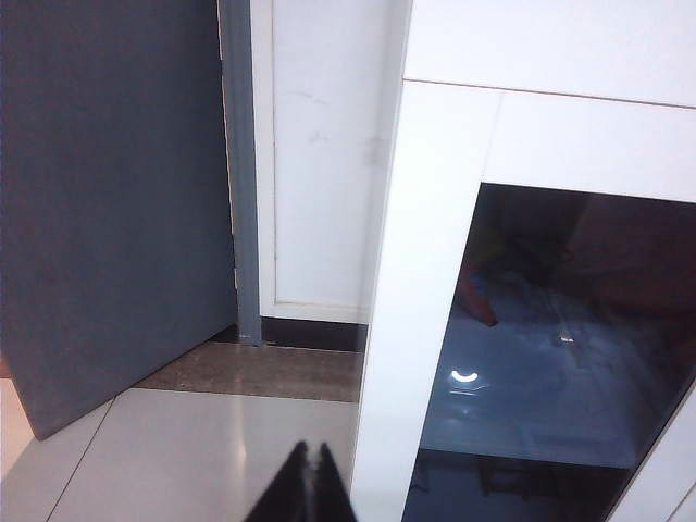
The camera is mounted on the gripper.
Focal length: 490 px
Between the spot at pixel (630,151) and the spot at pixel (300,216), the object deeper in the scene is the spot at pixel (300,216).
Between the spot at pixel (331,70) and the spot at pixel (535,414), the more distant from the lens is the spot at pixel (331,70).
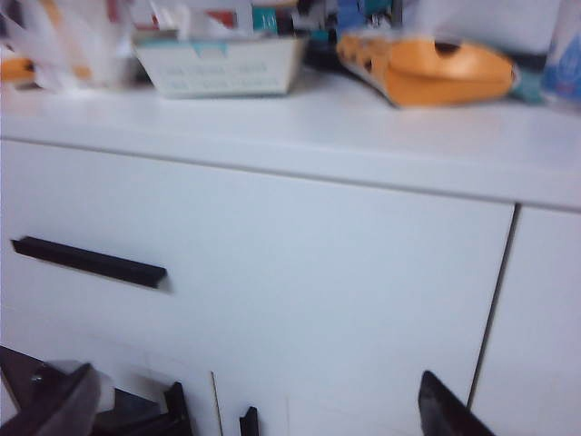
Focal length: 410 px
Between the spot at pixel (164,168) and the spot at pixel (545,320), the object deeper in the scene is the spot at pixel (164,168).
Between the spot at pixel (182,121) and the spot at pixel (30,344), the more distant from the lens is the spot at pixel (30,344).
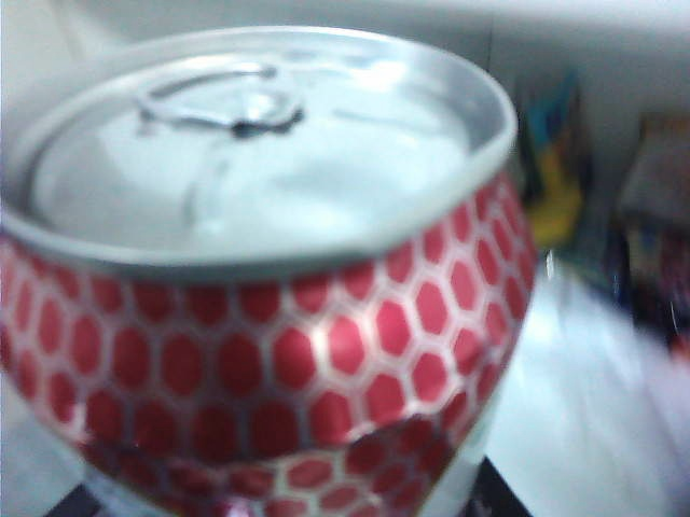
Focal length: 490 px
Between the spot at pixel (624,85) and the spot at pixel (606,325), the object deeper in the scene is the spot at pixel (624,85).
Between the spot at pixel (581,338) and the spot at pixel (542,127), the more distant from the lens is the spot at pixel (542,127).
